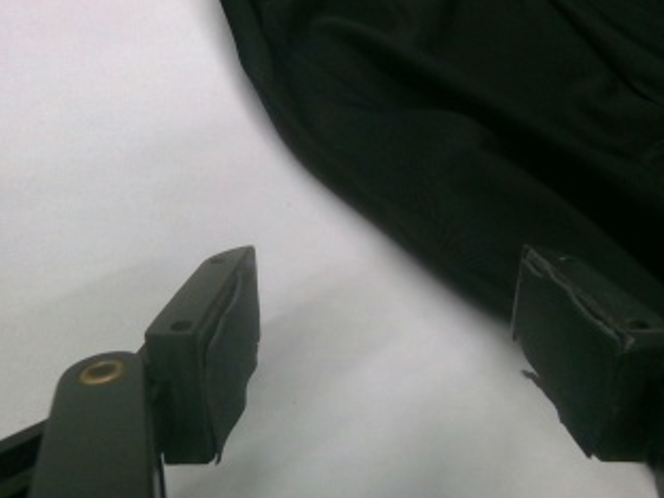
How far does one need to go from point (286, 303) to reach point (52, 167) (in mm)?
81

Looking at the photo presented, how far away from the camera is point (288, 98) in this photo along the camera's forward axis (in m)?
0.169

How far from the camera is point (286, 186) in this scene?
0.502 ft

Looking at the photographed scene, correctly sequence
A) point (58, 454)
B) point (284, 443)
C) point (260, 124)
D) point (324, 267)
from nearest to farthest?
1. point (58, 454)
2. point (284, 443)
3. point (324, 267)
4. point (260, 124)

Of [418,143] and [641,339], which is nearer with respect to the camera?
[641,339]

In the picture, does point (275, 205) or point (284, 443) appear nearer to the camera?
point (284, 443)

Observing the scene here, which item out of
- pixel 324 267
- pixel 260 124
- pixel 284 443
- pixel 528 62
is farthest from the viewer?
pixel 528 62

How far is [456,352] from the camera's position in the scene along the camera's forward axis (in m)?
0.136

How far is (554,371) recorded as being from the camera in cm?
8.1

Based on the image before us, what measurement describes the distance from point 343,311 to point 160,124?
8.7 centimetres

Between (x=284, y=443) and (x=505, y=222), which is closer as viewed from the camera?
(x=284, y=443)

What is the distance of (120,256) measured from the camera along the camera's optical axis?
0.128 metres

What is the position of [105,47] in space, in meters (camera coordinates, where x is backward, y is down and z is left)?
(-0.166, -0.072, 0.081)

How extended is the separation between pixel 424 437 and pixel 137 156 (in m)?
0.119

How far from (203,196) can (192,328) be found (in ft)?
0.276

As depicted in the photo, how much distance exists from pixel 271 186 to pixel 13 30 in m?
0.106

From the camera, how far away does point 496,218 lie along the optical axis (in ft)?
0.524

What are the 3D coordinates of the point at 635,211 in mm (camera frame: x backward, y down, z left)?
(-174, -14, -117)

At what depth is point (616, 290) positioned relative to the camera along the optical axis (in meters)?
0.077

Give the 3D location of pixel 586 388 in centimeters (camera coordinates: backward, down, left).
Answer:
(-7.3, 2.2, -4.1)

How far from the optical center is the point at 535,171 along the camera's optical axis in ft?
0.593

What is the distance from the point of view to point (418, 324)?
5.42 inches

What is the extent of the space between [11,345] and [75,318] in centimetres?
1.5
